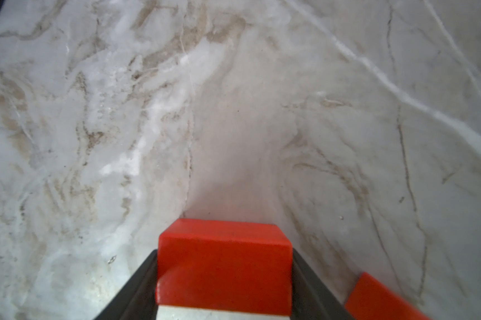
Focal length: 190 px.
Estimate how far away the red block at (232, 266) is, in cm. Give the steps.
Real size: about 5.8 cm
Edge pixels: (157, 260), (291, 271)
Size in the image = sqrt((291 - 157)^2 + (271 - 260)^2) = 134 px
Distance = focal length * real size / size in the image = 190 * 5.8 / 134 = 8.2 cm
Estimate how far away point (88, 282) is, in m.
0.113
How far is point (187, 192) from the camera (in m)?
0.114
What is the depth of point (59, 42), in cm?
12.7
